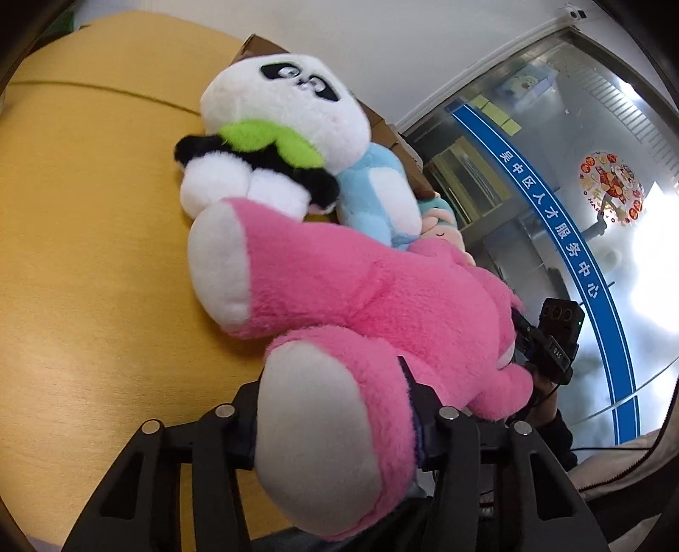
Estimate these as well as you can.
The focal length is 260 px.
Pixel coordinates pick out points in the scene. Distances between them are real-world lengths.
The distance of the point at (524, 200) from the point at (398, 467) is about 108.0 centimetres.
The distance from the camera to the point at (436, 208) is 42.6 centimetres.
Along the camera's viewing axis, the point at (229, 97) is 14.2 centimetres out.
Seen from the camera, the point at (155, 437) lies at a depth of 6.1 centimetres.
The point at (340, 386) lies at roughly 7.8 centimetres from the camera.
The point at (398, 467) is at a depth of 6.7 centimetres.
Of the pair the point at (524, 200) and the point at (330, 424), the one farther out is the point at (524, 200).
